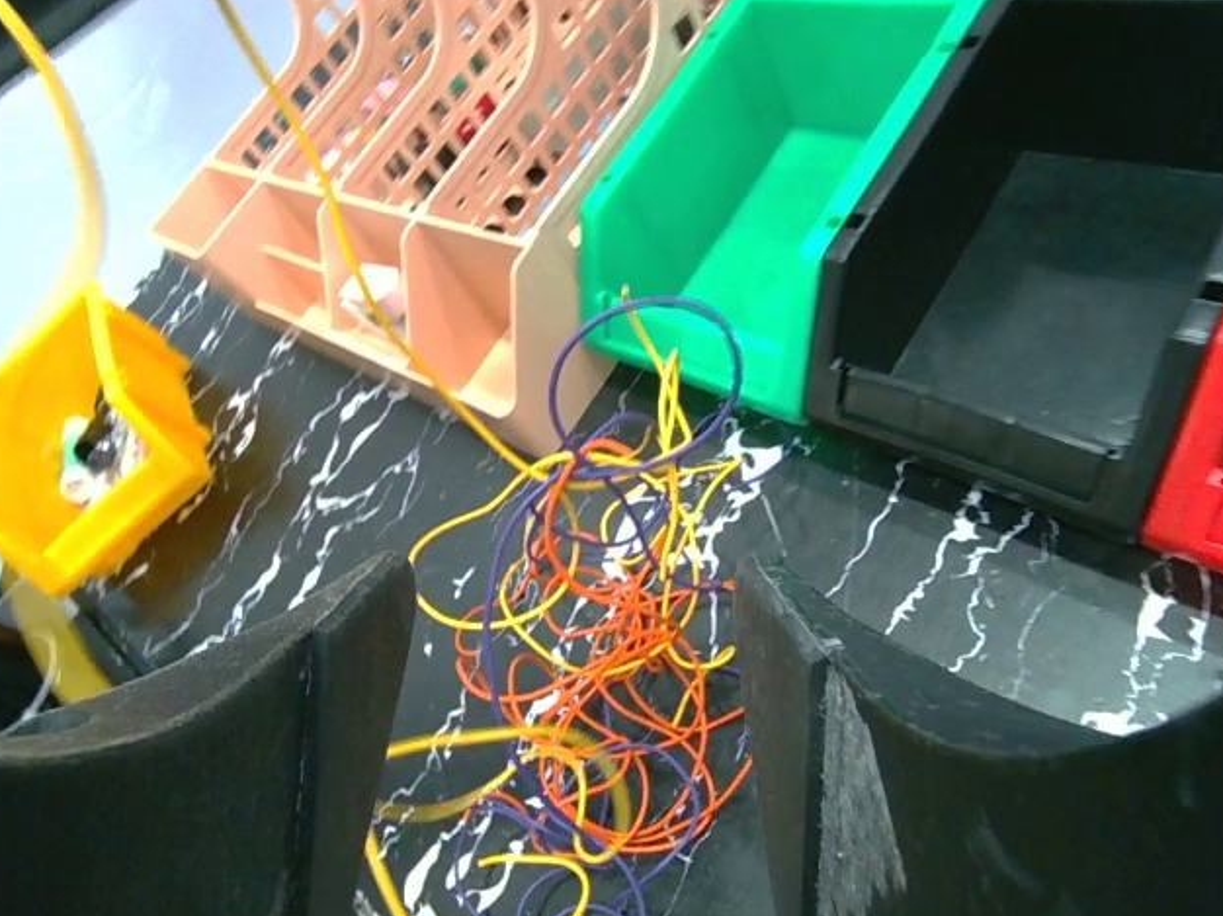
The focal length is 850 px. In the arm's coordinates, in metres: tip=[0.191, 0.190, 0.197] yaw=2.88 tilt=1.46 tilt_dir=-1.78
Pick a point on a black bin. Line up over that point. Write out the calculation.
Black bin: pixel (1052, 233)
Where the gripper would land: (832, 784)
Gap right in the picture ≈ 0.125 m
Gap up in the picture ≈ 0.204 m
Picture right, in the arm's axes = (cos(yaw), sin(yaw)) = (cos(2.88), sin(2.88)) = (-0.966, 0.259)
Picture up, in the arm's axes = (-sin(yaw), cos(yaw)) = (-0.259, -0.966)
Move = gap right × picture right + gap up × picture up = 0.125 × (-0.966, 0.259) + 0.204 × (-0.259, -0.966) = (-0.174, -0.165) m
Goal = tip + move = (0.191, 0.190) + (-0.174, -0.165) = (0.017, 0.025) m
Distance to move = √((-0.174)² + (-0.165)²) = 0.240 m
Lined up before moving (within 0.02 m)? 0.240 ≥ 0.02, so no
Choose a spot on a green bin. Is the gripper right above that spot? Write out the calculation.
Green bin: pixel (717, 208)
Where the gripper would land: (832, 784)
Gap right in the picture ≈ -0.009 m
Gap up in the picture ≈ 0.275 m
Picture right, in the arm's axes = (cos(yaw), sin(yaw)) = (cos(2.88), sin(2.88)) = (-0.966, 0.259)
Picture up, in the arm's axes = (-sin(yaw), cos(yaw)) = (-0.259, -0.966)
Move = gap right × picture right + gap up × picture up = -0.009 × (-0.966, 0.259) + 0.275 × (-0.259, -0.966) = (-0.063, -0.268) m
Goal = tip + move = (0.191, 0.190) + (-0.063, -0.268) = (0.128, -0.078) m
Distance to move = √((-0.063)² + (-0.268)²) = 0.275 m
Lined up (within 0.02 m)? 0.275 ≥ 0.02, so no
